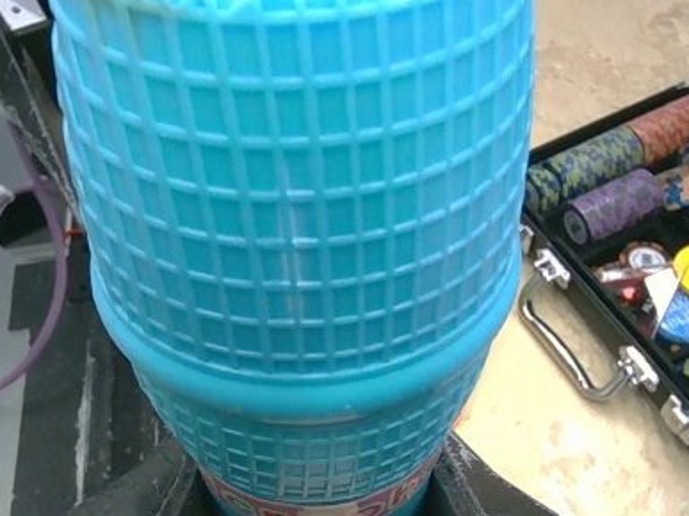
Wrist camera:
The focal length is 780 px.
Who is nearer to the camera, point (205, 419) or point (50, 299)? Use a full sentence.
From the camera's viewpoint, the closer of point (205, 419) and point (50, 299) is point (205, 419).
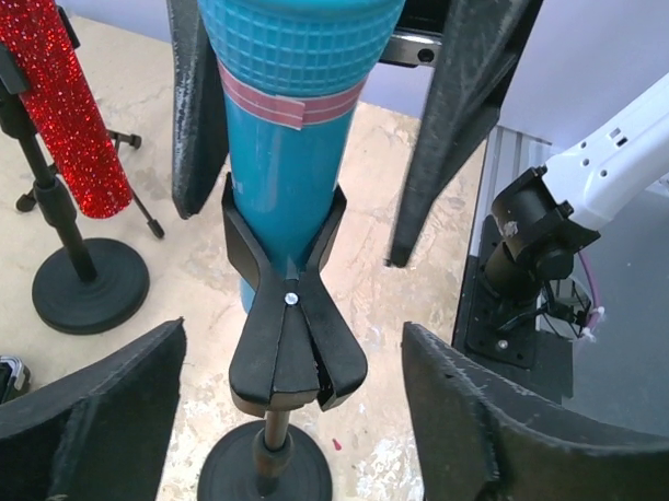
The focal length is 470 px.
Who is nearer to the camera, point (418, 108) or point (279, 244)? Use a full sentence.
From the camera's viewpoint, the closer of point (418, 108) and point (279, 244) is point (279, 244).
